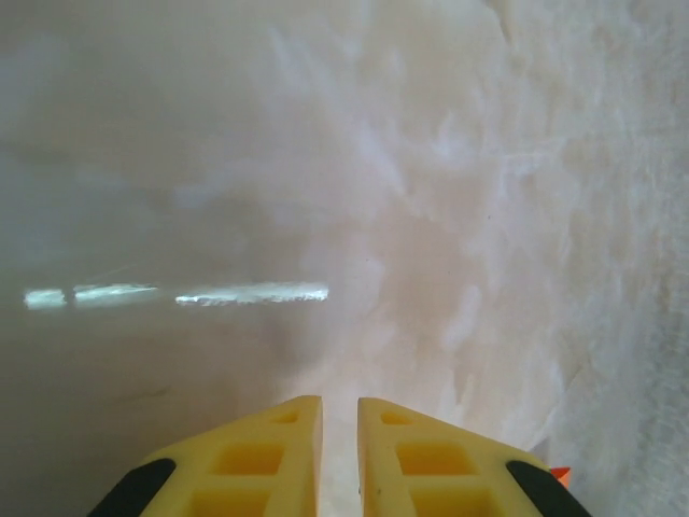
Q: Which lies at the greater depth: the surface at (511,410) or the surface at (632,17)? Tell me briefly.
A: The surface at (632,17) is further.
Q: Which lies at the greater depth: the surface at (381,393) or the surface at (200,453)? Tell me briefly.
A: The surface at (381,393) is further.
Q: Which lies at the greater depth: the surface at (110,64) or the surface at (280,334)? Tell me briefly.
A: The surface at (280,334) is further.
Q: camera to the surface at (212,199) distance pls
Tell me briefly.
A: I'd estimate 0.08 meters.
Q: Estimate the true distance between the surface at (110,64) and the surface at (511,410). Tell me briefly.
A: It's about 0.18 meters.
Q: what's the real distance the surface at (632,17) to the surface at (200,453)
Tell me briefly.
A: Somewhere around 0.28 meters.
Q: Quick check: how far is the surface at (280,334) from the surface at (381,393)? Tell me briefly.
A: About 0.04 meters, straight-line.
